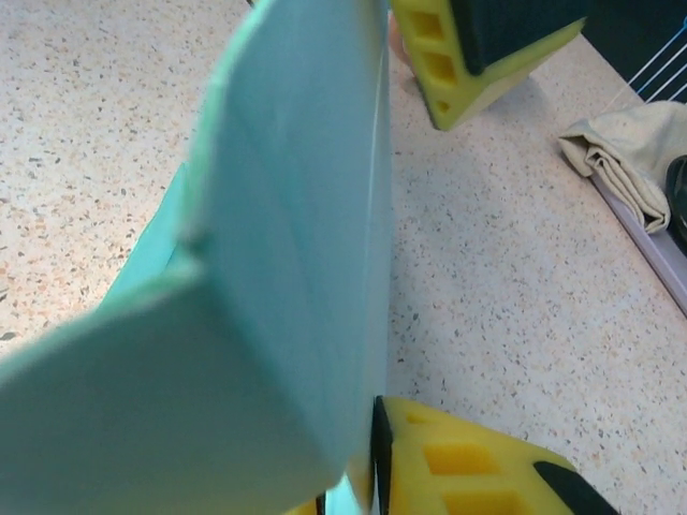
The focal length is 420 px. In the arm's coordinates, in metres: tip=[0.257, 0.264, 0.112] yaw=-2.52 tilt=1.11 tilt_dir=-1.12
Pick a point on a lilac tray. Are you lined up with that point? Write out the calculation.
Lilac tray: pixel (659, 249)
Going straight down, the gripper lands at: (270, 482)
Gap right in the picture ≈ 0.299 m
Gap up in the picture ≈ 0.178 m
Picture right, in the arm's axes = (cos(yaw), sin(yaw)) = (cos(-2.52), sin(-2.52)) = (-0.813, -0.582)
Picture up, in the arm's axes = (-sin(yaw), cos(yaw)) = (0.582, -0.813)
Move = gap right × picture right + gap up × picture up = 0.299 × (-0.813, -0.582) + 0.178 × (0.582, -0.813) = (-0.139, -0.319) m
Target = tip + move = (0.257, 0.264) + (-0.139, -0.319) = (0.118, -0.055) m
Distance to move = √((-0.139)² + (-0.319)²) = 0.348 m
Lined up (within 0.02 m)? 0.348 ≥ 0.02, so no
